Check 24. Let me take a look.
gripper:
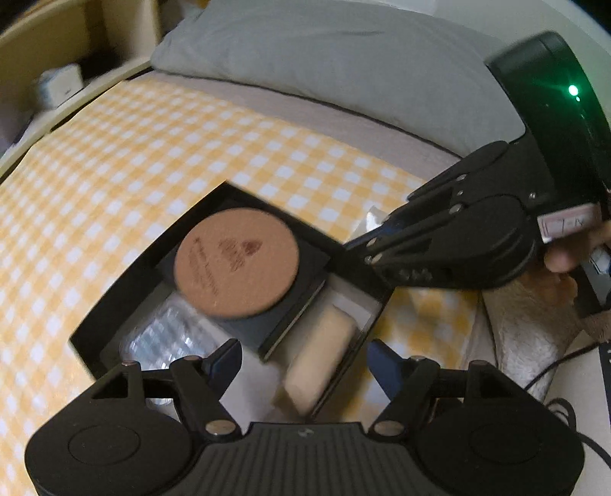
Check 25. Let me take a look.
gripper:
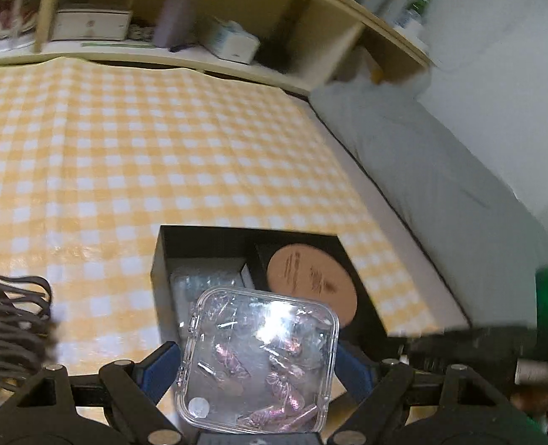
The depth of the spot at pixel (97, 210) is 30 cm.
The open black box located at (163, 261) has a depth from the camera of 23 cm.
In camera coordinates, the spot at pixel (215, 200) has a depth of 39 cm.
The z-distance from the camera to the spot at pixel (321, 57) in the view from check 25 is 78 cm.
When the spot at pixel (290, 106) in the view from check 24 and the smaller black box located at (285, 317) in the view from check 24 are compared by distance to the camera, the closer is the smaller black box located at (285, 317) in the view from check 24.
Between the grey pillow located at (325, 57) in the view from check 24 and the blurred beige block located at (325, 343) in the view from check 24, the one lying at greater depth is the grey pillow.
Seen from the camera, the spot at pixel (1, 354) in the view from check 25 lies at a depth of 14 cm.
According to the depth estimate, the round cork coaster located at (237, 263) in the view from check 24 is 21 cm from the camera.
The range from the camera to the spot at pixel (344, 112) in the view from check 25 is 69 cm.
